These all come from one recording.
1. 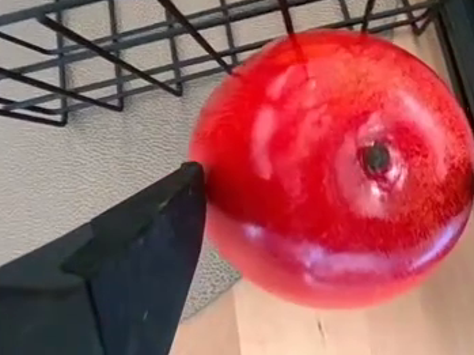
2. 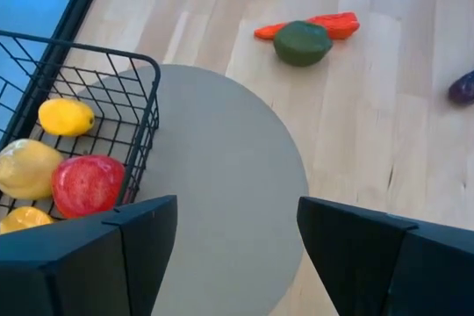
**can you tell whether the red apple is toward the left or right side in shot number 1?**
right

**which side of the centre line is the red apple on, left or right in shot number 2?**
left

